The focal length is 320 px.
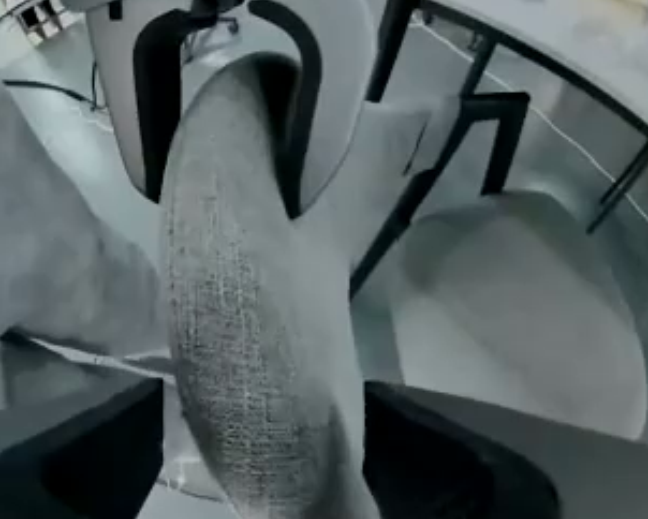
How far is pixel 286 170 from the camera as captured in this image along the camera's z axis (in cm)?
14.0

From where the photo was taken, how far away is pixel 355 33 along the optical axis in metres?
0.104

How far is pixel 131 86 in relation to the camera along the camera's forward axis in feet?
0.362

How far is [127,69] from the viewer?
106 millimetres

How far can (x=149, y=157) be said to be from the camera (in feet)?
0.429

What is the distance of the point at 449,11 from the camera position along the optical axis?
356 mm

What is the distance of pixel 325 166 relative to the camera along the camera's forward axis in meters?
0.136

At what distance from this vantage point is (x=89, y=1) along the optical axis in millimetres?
86
